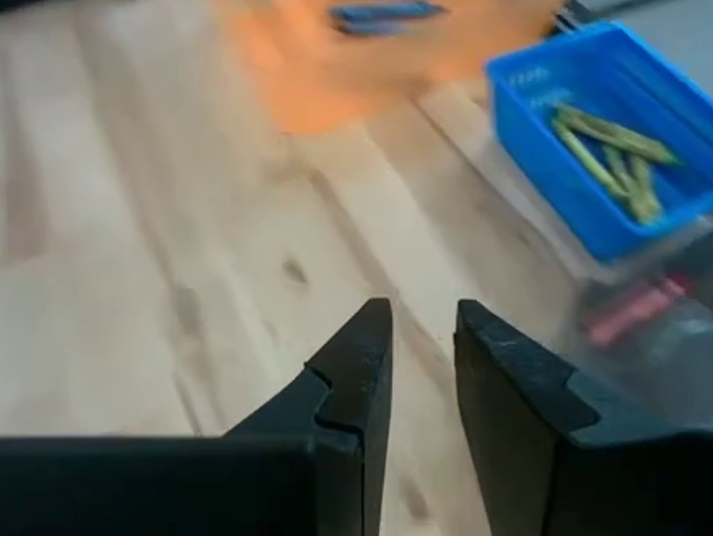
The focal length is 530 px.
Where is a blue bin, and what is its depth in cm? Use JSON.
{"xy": [593, 70], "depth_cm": 38.6}
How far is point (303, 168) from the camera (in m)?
0.367
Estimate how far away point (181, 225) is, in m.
0.339
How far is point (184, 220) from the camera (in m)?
0.342
